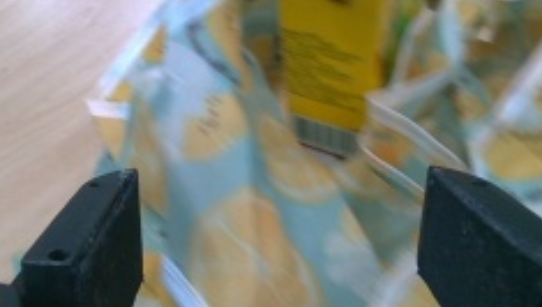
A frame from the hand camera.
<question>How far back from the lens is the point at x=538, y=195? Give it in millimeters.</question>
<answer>207</answer>
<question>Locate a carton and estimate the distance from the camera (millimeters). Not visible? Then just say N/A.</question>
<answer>x=342, y=8, 182mm</answer>
